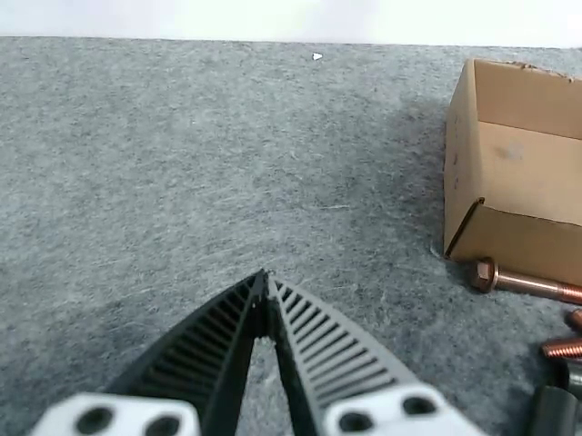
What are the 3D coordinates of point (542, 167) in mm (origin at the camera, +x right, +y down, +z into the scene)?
(183, -37, 299)

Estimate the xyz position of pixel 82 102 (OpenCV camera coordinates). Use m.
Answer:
(-0.169, -0.094, 0.333)

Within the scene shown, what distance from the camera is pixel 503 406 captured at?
0.19 m

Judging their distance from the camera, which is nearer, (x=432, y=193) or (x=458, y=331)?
(x=458, y=331)

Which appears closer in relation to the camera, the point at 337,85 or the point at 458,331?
the point at 458,331

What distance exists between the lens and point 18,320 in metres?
0.20

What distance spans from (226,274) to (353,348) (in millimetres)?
144

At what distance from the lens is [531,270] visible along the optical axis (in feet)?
0.76

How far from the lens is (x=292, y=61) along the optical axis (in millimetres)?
393

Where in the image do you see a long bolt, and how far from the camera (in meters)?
(523, 282), 0.224 meters

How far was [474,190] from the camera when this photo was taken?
8.37 inches

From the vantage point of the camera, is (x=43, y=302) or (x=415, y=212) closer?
(x=43, y=302)

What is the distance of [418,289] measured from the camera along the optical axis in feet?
0.74

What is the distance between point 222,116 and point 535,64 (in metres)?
0.32

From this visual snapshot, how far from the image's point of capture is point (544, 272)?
0.23m

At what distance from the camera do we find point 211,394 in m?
0.08

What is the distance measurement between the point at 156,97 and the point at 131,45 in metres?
0.10

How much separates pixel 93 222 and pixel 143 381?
0.19 meters
